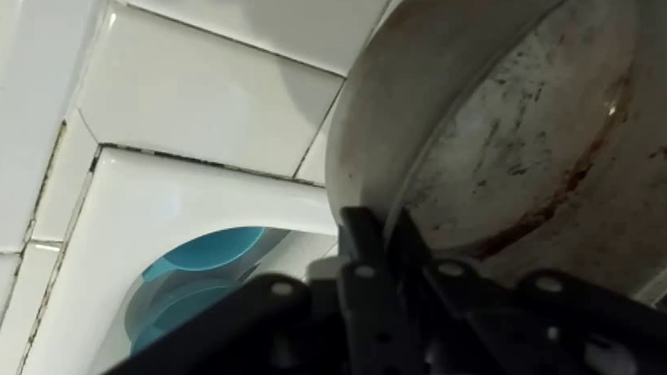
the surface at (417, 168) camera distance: 0.144 metres.
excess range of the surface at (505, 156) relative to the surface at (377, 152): 0.063 metres.
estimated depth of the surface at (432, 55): 0.148 metres.
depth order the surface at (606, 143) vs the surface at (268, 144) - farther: The surface at (268, 144).
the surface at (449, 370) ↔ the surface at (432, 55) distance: 0.075 metres.
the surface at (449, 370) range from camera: 0.115 metres.
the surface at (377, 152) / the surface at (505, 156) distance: 0.081 metres.
